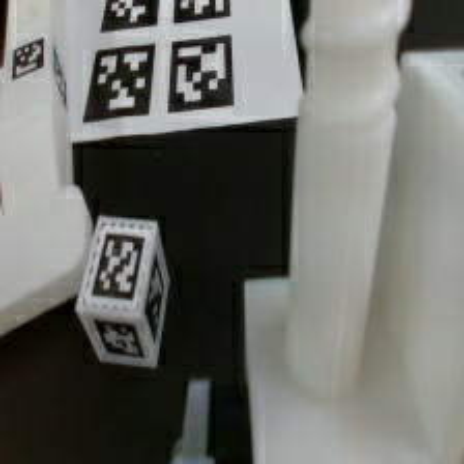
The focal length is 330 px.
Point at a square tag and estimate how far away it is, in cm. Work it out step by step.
Position in the image: (201, 71)
Edges: (170, 73), (233, 73)
Apparent size = 233 − 170 = 63 px
Real size ≈ 4.8 cm
Distance = focal length × real size / apparent size = 330 × 4.8 / 63 = 25.1 cm
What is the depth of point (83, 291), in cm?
15.0
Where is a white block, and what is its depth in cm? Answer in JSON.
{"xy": [123, 297], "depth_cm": 14.8}
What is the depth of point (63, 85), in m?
0.233
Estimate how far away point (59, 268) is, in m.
0.165
